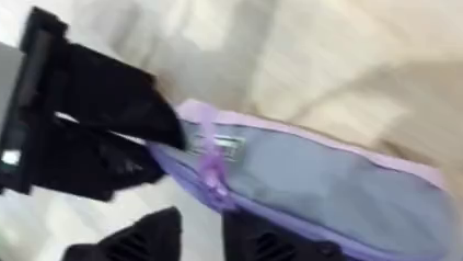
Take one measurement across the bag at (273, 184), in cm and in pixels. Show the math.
Real size ≈ 19.4 cm
Endpoints: (150, 148), (451, 236)
Size in pixels = √((451 - 150)² + (236 - 148)²) = 314 px
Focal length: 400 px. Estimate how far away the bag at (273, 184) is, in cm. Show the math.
Distance from the camera = focal length · real size / size in pixels = 400 · 19.4 / 314 = 24.7 cm
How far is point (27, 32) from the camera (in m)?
0.205
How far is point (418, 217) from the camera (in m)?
0.236
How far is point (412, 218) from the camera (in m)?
0.234
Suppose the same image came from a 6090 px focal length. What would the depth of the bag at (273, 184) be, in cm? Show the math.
Distance from the camera = focal length · real size / size in pixels = 6090 · 19.4 / 314 = 376.3 cm
